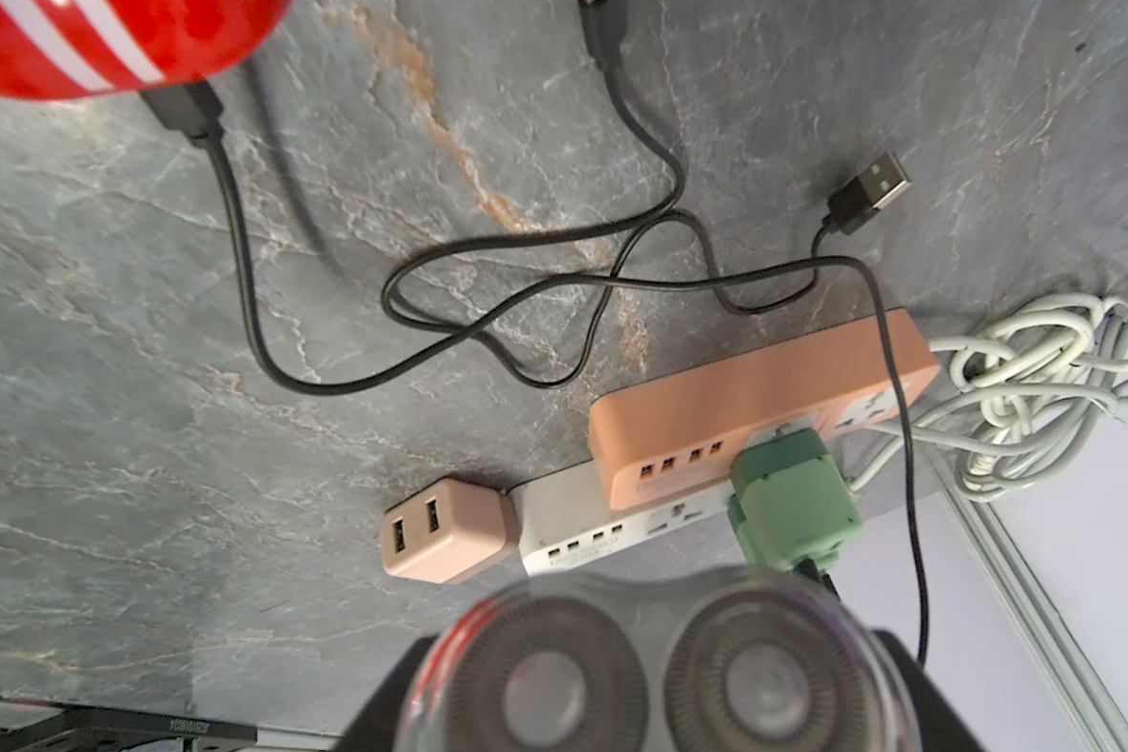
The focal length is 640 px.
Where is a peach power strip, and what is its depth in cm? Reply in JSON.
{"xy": [672, 429], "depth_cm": 26.3}
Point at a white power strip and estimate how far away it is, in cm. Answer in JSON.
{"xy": [571, 528], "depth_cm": 30.1}
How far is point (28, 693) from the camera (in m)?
0.298
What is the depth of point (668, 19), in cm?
14.3
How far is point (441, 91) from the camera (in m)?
0.137
